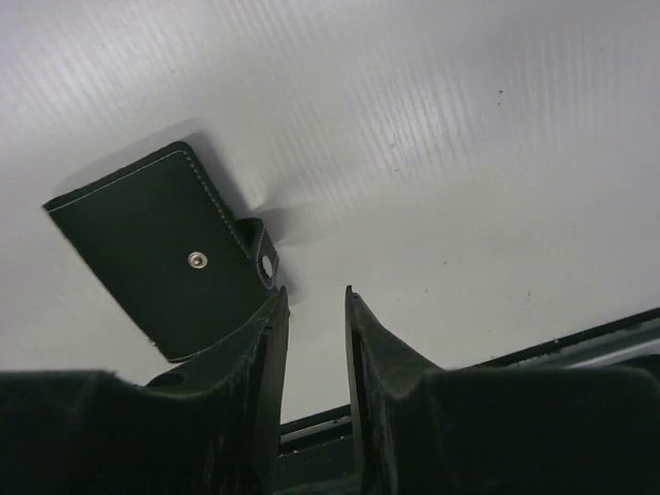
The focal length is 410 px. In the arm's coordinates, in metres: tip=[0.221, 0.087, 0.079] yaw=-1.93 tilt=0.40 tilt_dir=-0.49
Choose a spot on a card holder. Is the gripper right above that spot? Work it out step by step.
Card holder: at (189, 268)
Going straight down, the gripper lands at: (313, 229)
Gap right in the picture: about -0.061 m
Gap up in the picture: about -0.011 m
Picture right, in the arm's axes = (cos(yaw), sin(yaw)) = (cos(-1.93), sin(-1.93)) = (-0.352, -0.936)
Picture up, in the arm's axes = (-sin(yaw), cos(yaw)) = (0.936, -0.352)
Move = gap right * picture right + gap up * picture up = -0.061 * (-0.352, -0.936) + (-0.011) * (0.936, -0.352) = (0.011, 0.061) m
Target = tip + move = (0.221, 0.087) + (0.011, 0.061) = (0.232, 0.148) m
Distance to move = sqrt(0.011^2 + 0.061^2) = 0.062 m
Lined up (within 0.02 m)? 0.062 >= 0.02, so no
